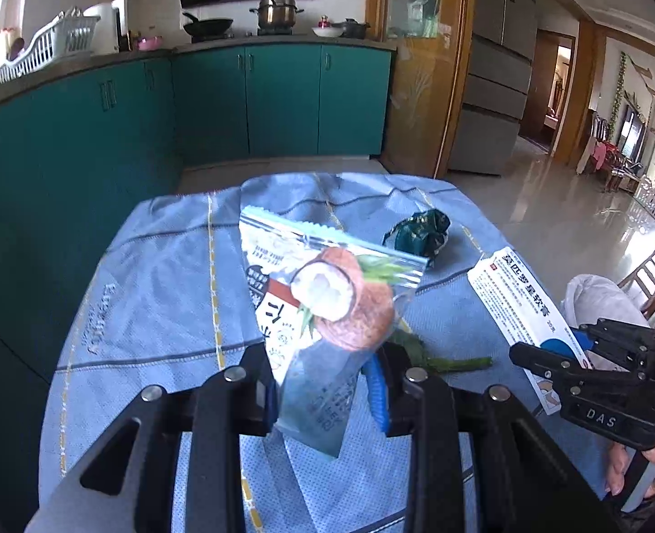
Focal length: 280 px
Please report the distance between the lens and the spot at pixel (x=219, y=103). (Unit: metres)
about 1.307 meters
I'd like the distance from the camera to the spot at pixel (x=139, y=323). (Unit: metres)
about 0.214 meters
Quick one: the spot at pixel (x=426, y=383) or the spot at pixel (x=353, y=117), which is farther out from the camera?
the spot at pixel (x=353, y=117)
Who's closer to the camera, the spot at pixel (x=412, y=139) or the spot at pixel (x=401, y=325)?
the spot at pixel (x=401, y=325)
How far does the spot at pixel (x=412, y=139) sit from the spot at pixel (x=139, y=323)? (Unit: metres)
about 1.487 meters
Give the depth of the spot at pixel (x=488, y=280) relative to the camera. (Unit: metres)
about 0.183 meters
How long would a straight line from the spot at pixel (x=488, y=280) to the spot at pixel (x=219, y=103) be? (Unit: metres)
about 1.635 meters
